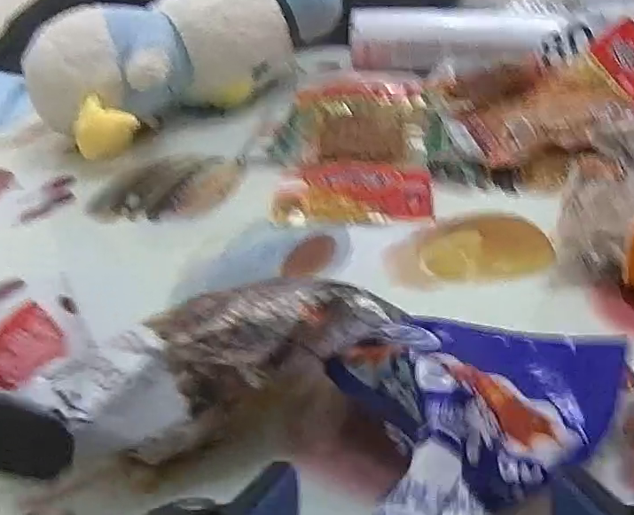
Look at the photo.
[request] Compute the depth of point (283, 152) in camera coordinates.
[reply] Depth: 0.447 meters.
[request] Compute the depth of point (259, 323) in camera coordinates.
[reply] Depth: 0.212 meters.
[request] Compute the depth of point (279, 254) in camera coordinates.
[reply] Depth: 0.352 meters.
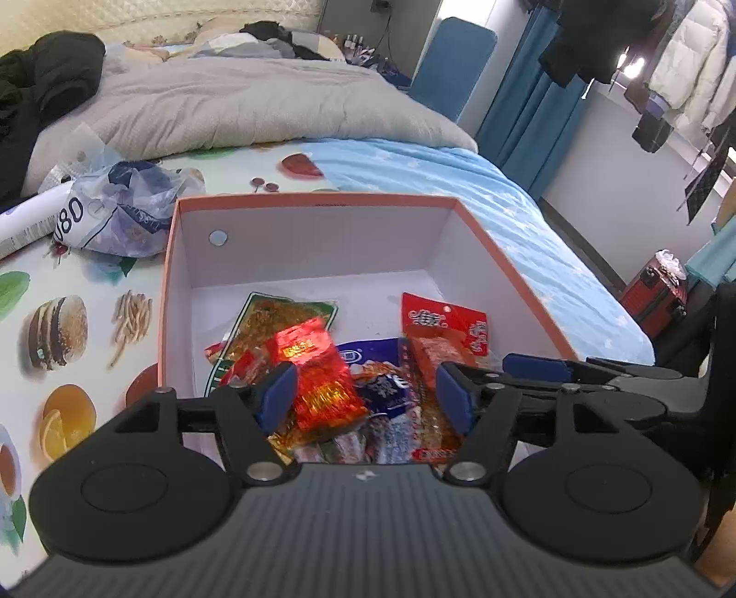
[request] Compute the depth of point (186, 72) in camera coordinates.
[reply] Depth: 0.582 meters.
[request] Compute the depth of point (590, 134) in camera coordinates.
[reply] Depth: 1.585 meters.
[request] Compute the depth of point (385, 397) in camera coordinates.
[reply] Depth: 0.266 meters.
